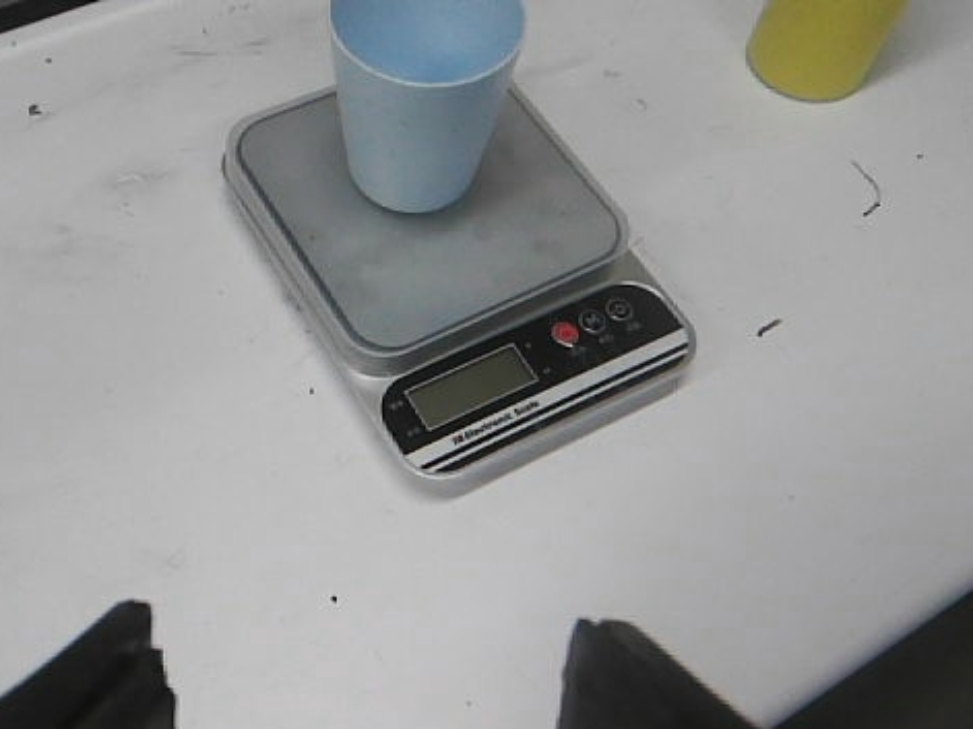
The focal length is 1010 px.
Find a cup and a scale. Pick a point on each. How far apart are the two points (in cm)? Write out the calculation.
Cup: pixel (397, 129), depth ≈ 38.9 cm
Scale: pixel (494, 325), depth ≈ 43.1 cm
Offset in the image plane ≈ 8.1 cm
Depth offset = 43.1 - 38.9 = 4.2 cm
Total distance = √(offset in the image plane² + depth offset²) = √(8.1² + 4.2²) = 9.1 cm
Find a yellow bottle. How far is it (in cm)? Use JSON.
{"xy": [810, 46], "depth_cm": 52.0}
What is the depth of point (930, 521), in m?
0.426
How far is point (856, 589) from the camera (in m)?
0.410
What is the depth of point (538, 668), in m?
0.388
